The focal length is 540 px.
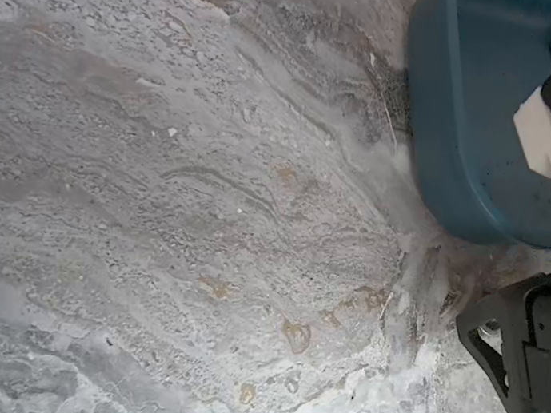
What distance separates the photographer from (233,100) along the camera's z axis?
0.913 ft

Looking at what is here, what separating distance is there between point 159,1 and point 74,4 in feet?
0.104

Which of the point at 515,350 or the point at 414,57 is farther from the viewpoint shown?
the point at 414,57

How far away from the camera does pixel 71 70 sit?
264 mm

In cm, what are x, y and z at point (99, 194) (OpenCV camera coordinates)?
(-6.6, -0.2, 25.6)

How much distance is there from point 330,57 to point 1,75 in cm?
13.5

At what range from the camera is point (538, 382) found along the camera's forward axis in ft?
0.612

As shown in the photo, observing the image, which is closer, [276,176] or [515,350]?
[515,350]

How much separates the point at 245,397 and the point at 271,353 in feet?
0.070

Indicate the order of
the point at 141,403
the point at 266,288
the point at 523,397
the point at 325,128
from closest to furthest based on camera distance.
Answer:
1. the point at 523,397
2. the point at 141,403
3. the point at 266,288
4. the point at 325,128

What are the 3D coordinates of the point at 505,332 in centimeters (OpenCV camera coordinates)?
(9.3, 4.8, 20.4)

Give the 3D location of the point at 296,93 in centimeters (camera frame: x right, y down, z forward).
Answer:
(1.3, -5.1, 28.7)

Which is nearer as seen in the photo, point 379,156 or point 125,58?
point 125,58

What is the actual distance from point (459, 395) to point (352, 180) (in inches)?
4.92

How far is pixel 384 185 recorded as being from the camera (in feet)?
0.949

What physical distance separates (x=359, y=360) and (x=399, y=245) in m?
0.061

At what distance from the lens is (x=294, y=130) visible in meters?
0.282

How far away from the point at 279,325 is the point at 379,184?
0.087m

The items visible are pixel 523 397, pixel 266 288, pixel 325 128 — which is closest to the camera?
pixel 523 397

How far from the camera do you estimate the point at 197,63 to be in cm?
27.8

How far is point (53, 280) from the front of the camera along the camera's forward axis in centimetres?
24.6

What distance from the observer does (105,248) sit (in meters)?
0.253

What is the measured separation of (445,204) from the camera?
0.263 m
